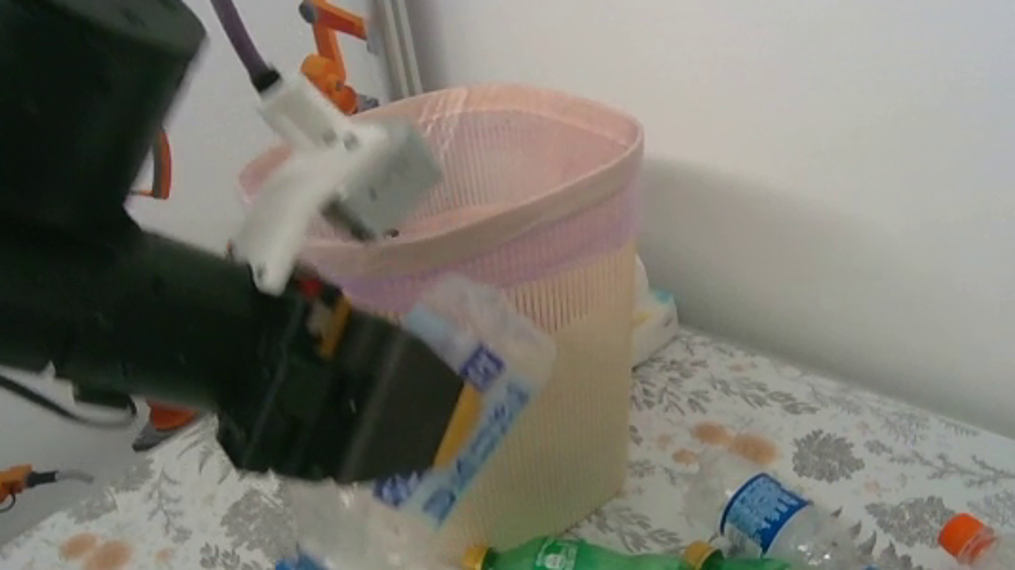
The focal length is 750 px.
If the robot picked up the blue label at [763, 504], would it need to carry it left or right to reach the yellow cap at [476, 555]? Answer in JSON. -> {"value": "left"}
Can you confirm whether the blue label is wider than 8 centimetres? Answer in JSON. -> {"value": false}
